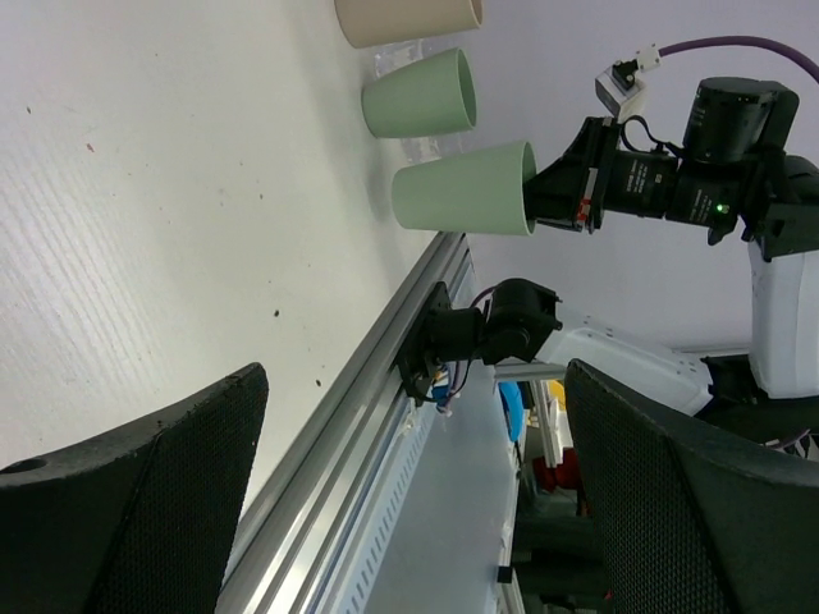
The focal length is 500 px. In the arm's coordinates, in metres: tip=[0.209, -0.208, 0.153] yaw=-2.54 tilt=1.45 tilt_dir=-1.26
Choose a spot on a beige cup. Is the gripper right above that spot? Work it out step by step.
Beige cup: pixel (371, 22)
Going straight down, the gripper lands at: (74, 406)
Error right in the picture ≈ 0.164 m
Error up in the picture ≈ 0.388 m
Picture right, in the arm's axes = (cos(yaw), sin(yaw)) = (cos(-2.54), sin(-2.54)) = (-0.824, -0.566)
Picture up, in the arm's axes = (-sin(yaw), cos(yaw)) = (0.566, -0.824)
Move = error right × picture right + error up × picture up = 0.164 × (-0.824, -0.566) + 0.388 × (0.566, -0.824) = (0.084, -0.413) m
New position = tip + move = (0.209, -0.208) + (0.084, -0.413) = (0.293, -0.621) m
Length of the move = √(0.084² + (-0.413)²) = 0.421 m
Lined up (within 0.02 m)? 0.421 ≥ 0.02, so no
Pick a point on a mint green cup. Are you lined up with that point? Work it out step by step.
Mint green cup: pixel (425, 99)
Going straight down, the gripper lands at: (74, 406)
Error right in the picture ≈ 0.214 m
Error up in the picture ≈ 0.325 m
Picture right, in the arm's axes = (cos(yaw), sin(yaw)) = (cos(-2.54), sin(-2.54)) = (-0.824, -0.566)
Picture up, in the arm's axes = (-sin(yaw), cos(yaw)) = (0.566, -0.824)
Move = error right × picture right + error up × picture up = 0.214 × (-0.824, -0.566) + 0.325 × (0.566, -0.824) = (0.008, -0.389) m
New position = tip + move = (0.209, -0.208) + (0.008, -0.389) = (0.217, -0.597) m
Length of the move = √(0.008² + (-0.389)²) = 0.389 m
Lined up (within 0.02 m)? 0.389 ≥ 0.02, so no
